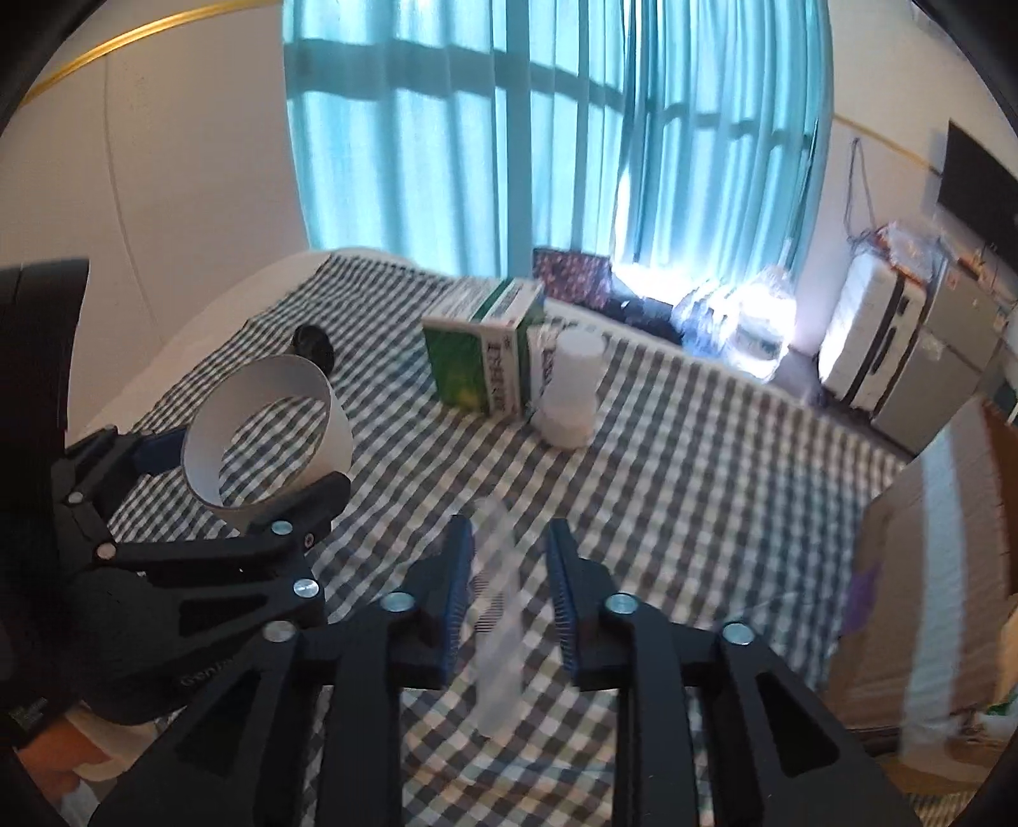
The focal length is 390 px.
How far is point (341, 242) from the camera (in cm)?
75.1
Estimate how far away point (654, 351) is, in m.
0.345
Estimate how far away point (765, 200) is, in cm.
123.7
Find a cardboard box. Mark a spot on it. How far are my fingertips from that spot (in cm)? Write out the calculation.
Where the fingertips would meet: at (511, 534), depth ≈ 12.9 cm
Cardboard box: at (475, 328), depth ≈ 25.5 cm
Ahead = object depth - fingertip depth = 25.5 - 12.9 = 12.6 cm
Right of the fingertips ≈ -2.3 cm
Down from the fingertips ≈ -10.2 cm
Distance = √(ahead² + right² + down²) = √(12.6² + (-2.3)² + (-10.2)²) = 16.4 cm
